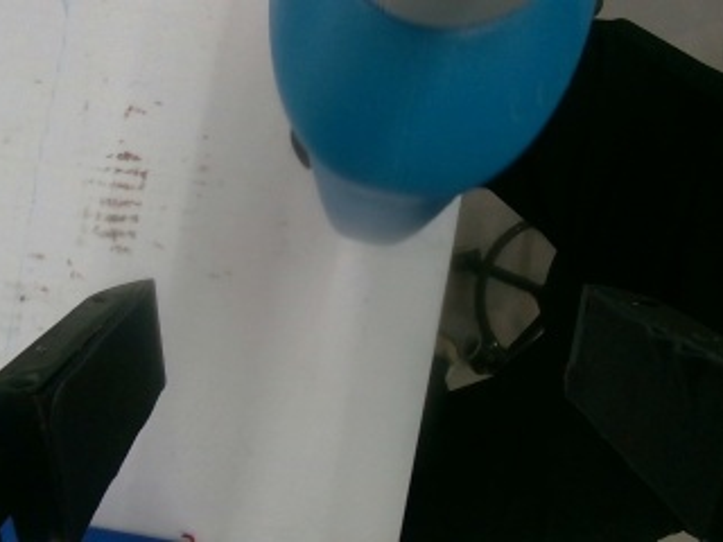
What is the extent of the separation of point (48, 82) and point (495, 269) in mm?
842

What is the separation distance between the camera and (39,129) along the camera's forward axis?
328 millimetres

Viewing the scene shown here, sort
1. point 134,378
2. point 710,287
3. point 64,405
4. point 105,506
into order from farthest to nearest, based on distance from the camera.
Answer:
point 710,287, point 105,506, point 134,378, point 64,405

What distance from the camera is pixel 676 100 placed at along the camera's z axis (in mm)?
449

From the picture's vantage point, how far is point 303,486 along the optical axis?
0.345 m

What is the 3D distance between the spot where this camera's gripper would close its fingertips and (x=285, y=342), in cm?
24.2

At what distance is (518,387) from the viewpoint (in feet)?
1.517

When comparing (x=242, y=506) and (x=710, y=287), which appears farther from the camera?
(x=710, y=287)

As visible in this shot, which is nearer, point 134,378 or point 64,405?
point 64,405

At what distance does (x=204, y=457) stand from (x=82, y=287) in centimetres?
14.8

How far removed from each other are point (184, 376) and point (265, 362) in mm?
58

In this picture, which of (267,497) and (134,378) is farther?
(267,497)

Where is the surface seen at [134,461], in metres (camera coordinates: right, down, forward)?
(-0.160, 0.135, 0.331)

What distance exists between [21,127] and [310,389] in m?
0.279

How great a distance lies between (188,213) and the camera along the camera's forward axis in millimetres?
339

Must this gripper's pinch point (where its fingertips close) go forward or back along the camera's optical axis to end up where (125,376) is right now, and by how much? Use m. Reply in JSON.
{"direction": "back", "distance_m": 0.034}

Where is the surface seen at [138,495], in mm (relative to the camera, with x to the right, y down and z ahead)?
(-157, 159, 331)

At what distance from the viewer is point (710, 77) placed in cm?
46.1

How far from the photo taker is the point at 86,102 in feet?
1.089

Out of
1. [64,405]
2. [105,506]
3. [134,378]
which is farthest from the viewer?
[105,506]

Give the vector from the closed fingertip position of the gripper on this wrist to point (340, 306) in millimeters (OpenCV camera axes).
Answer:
(-15, 17, 238)

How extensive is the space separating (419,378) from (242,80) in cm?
24.9

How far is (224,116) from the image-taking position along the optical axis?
344mm

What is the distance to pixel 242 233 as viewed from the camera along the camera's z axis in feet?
1.128

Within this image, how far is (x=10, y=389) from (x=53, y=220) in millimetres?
326

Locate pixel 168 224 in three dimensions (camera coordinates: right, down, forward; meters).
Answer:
(-0.138, -0.033, 0.337)

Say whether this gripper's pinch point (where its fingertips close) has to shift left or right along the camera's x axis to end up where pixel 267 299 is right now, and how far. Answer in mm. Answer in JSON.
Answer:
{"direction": "left", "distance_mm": 66}
